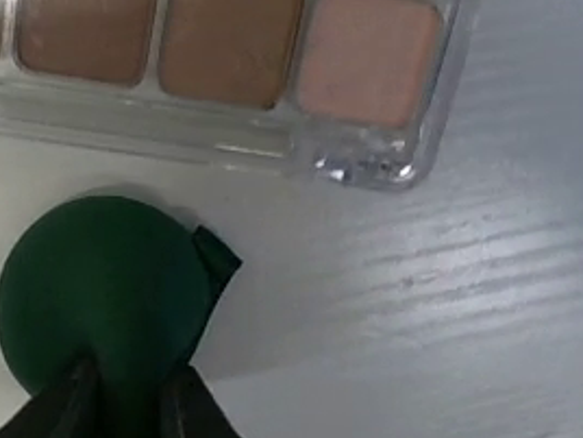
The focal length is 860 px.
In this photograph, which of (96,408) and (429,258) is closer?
(96,408)

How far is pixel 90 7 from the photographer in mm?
123

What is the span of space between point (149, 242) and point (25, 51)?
0.04 meters

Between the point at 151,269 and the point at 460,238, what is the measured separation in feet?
0.18

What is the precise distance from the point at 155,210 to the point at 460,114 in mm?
51

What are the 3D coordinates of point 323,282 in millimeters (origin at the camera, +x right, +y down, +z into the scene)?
(5, 11, 150)

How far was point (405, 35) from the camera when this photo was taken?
134 mm

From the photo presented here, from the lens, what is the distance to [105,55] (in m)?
0.13

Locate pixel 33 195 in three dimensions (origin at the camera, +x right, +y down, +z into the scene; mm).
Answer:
(-41, -4, 134)

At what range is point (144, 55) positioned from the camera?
12.7cm

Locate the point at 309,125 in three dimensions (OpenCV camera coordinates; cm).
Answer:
(0.2, -1.4, 13.6)

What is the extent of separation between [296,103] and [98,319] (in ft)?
0.15

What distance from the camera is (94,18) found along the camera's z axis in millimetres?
123

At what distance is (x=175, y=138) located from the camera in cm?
13.4

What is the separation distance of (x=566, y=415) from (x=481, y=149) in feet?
0.19

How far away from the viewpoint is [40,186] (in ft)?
0.44

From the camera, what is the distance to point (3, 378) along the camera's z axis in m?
0.14

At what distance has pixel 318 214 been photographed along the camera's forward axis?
145 millimetres

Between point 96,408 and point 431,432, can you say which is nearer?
point 96,408

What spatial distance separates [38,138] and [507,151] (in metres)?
0.08
